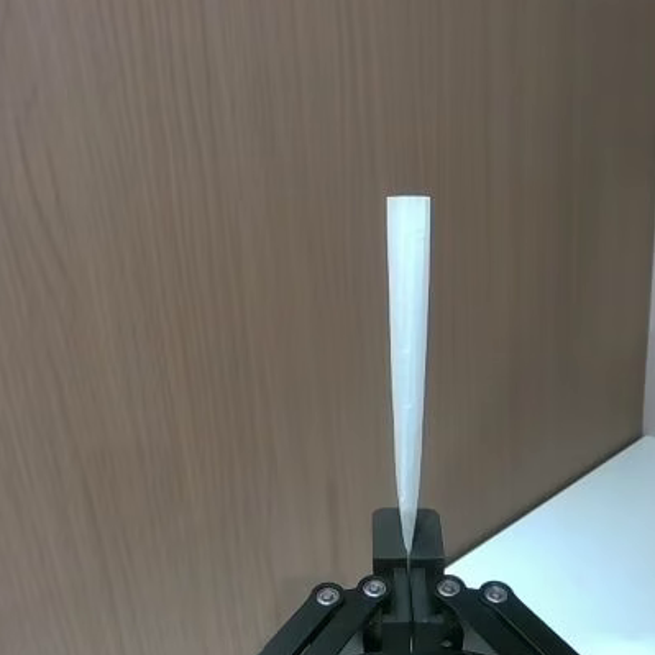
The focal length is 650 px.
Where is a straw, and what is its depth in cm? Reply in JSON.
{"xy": [409, 384], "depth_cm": 15.4}
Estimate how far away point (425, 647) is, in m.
0.15
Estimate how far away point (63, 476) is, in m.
0.34
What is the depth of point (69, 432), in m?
0.33
